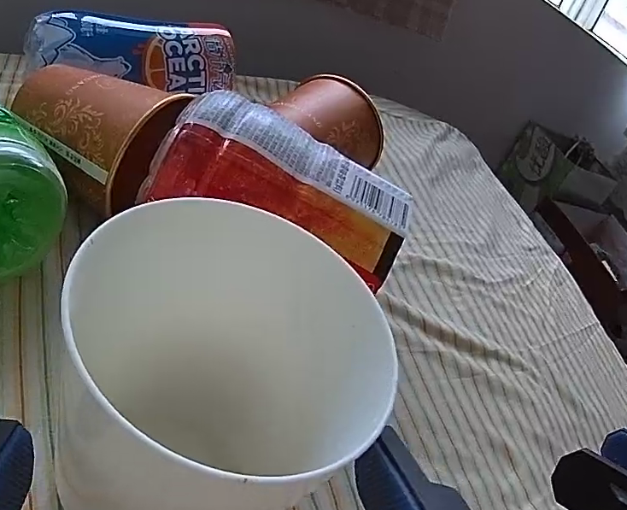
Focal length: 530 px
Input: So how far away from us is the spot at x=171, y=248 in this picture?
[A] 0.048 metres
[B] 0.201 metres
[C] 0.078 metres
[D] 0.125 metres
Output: [D] 0.125 metres
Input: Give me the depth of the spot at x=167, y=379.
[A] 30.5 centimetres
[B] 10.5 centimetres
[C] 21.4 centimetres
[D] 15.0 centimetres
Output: [D] 15.0 centimetres
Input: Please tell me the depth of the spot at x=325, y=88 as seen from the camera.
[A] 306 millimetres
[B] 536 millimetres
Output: [A] 306 millimetres
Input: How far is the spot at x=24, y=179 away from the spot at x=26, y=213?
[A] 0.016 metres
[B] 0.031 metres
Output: [A] 0.016 metres
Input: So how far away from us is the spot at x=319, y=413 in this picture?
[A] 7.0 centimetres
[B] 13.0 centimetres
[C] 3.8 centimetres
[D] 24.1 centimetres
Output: [B] 13.0 centimetres
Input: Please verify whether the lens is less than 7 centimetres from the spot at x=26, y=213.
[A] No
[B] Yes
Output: [A] No
